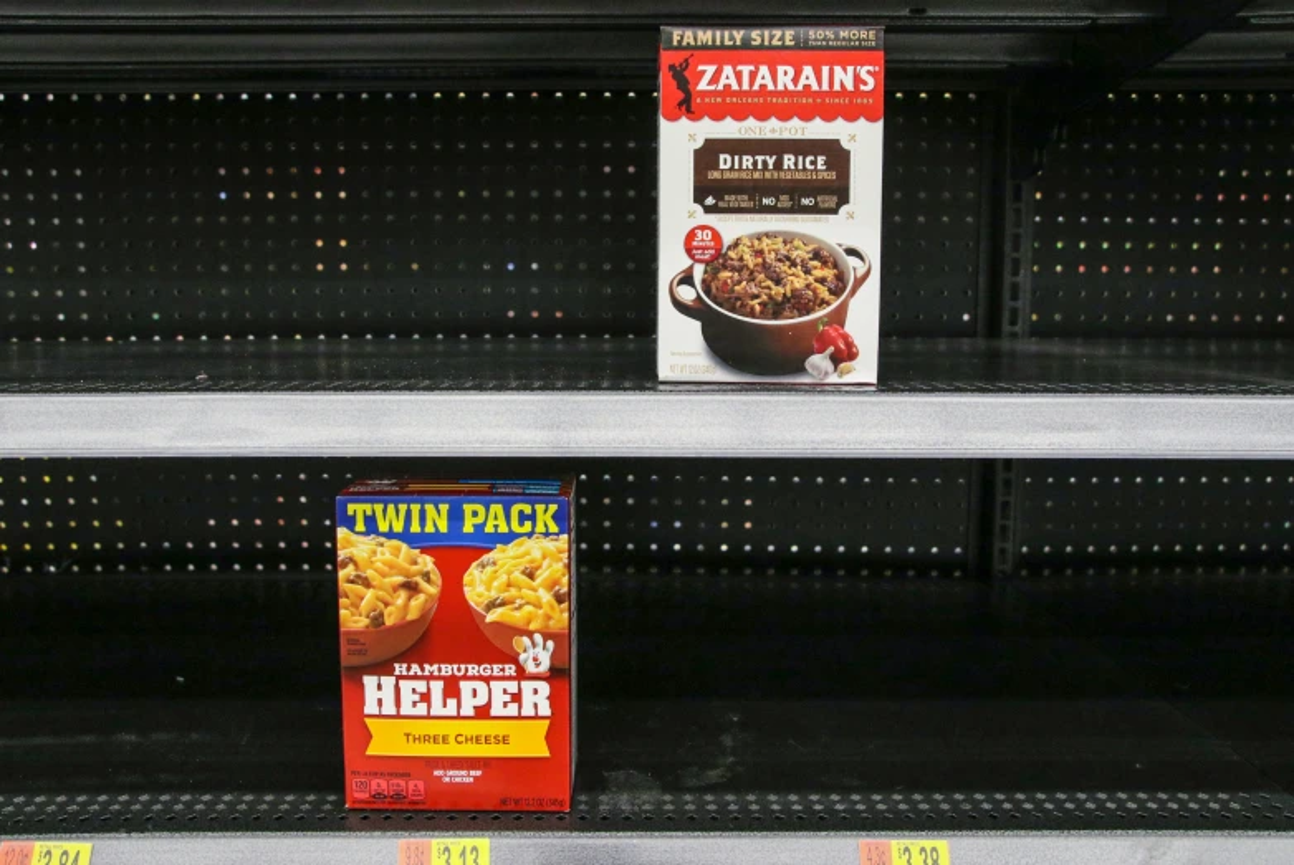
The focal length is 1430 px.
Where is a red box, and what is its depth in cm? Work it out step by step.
Location: (459, 644)
Edges: (452, 482), (462, 809)
Size in the image = √((462 - 452)² + (809 - 482)²) = 327 px
True size ≈ 18.8 cm
Depth = focal length × true size / size in the image = 1430 × 18.8 / 327 = 82.2 cm
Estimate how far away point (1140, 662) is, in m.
1.02
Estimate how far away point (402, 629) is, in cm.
81.6
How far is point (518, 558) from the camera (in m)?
0.81
